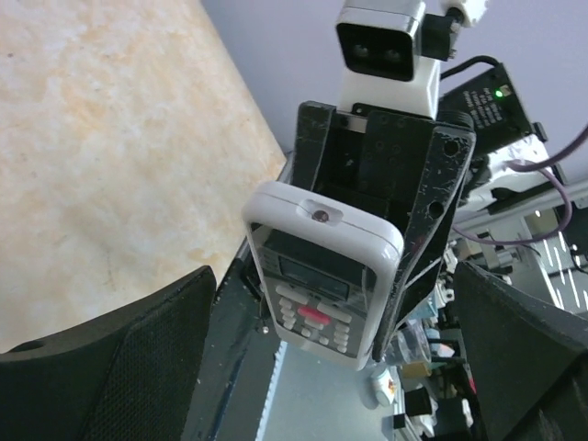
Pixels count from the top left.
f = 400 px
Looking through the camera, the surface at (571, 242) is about 855 millimetres away.
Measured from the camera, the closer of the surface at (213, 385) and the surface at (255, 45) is the surface at (213, 385).
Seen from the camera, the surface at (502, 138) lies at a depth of 260 millimetres.
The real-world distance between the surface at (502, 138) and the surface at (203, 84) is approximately 433 millimetres.
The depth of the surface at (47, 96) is 331 millimetres.
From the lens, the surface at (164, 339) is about 106 millimetres away.
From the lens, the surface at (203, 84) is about 572 millimetres away.
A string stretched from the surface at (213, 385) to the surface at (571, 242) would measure 870 millimetres.
